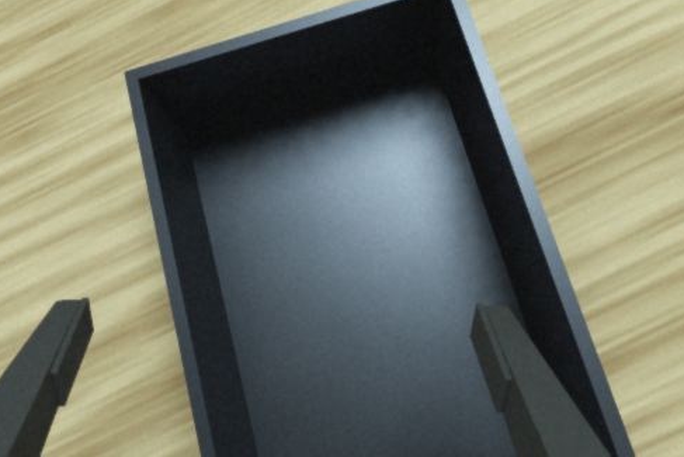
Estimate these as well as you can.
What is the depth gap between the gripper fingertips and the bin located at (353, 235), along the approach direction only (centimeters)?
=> 7.7 centimeters.
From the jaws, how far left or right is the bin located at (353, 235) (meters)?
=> Right: 0.022 meters.
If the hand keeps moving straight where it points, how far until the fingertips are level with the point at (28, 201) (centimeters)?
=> 10.2 centimeters.
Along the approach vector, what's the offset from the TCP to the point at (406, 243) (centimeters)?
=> 7.3 centimeters.
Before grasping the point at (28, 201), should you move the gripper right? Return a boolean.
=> False
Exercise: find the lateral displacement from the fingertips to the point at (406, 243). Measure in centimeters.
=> Right: 3.8 centimeters.
